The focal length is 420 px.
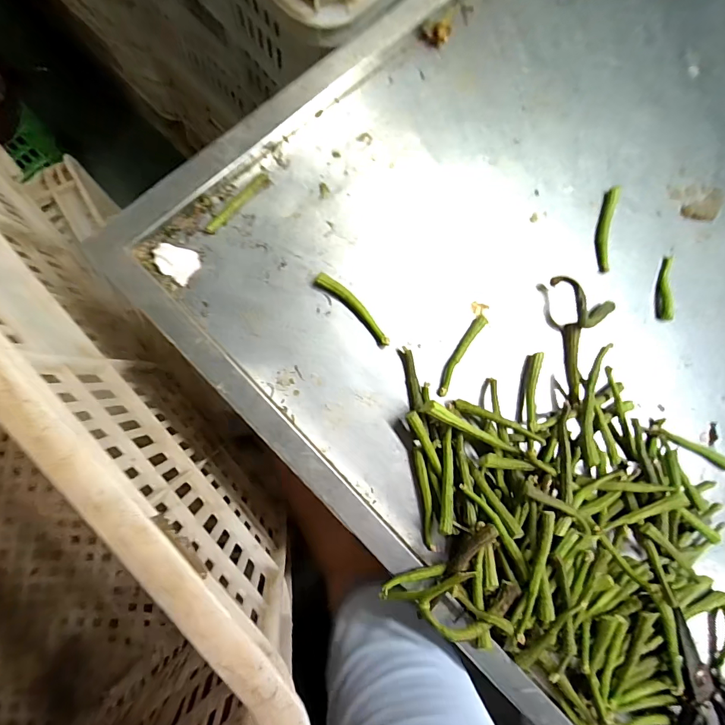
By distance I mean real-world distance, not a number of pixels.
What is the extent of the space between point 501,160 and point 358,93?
120 millimetres

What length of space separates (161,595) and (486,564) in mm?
197

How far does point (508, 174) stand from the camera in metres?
0.329

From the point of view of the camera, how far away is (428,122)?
319 mm

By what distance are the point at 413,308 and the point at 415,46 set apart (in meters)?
0.206

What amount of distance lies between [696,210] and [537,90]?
171 mm

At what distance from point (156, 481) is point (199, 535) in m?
0.041

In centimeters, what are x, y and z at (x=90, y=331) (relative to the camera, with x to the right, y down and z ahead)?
(-21.1, -2.4, 32.5)

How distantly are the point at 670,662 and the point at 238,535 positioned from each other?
1.046 feet

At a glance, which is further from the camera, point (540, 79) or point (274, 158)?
point (540, 79)

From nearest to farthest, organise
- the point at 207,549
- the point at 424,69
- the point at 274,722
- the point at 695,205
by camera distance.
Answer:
the point at 274,722 → the point at 207,549 → the point at 424,69 → the point at 695,205

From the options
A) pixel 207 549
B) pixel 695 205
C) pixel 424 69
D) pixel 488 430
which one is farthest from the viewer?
pixel 695 205

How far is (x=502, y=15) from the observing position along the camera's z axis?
33.9 centimetres

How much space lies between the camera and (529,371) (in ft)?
1.028

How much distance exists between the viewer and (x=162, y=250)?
27.0 centimetres

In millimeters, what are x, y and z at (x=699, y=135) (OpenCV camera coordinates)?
(295, -198, 365)

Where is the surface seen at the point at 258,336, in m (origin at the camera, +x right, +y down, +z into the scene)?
(-0.070, -0.017, 0.282)

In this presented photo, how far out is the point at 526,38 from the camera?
1.119ft

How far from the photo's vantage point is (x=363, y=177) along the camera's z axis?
1.005 ft

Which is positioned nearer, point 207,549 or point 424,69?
point 207,549

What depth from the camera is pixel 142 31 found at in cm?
71.9

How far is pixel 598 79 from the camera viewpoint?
1.154 ft

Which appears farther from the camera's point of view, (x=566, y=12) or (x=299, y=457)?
(x=566, y=12)
